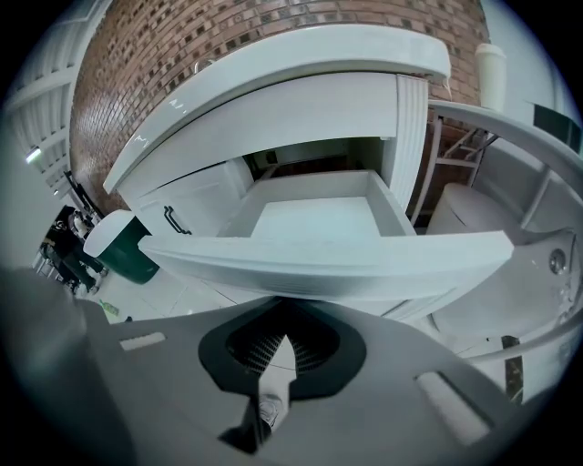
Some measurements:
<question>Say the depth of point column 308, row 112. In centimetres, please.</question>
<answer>16.7 cm</answer>
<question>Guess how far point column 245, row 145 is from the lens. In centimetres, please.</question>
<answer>21.5 cm</answer>
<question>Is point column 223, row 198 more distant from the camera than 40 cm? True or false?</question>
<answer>False</answer>
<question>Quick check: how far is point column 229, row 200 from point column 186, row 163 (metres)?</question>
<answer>0.133 m</answer>
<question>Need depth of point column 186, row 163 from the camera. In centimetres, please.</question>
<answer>24.6 cm</answer>
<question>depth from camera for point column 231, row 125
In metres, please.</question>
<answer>0.189 m</answer>
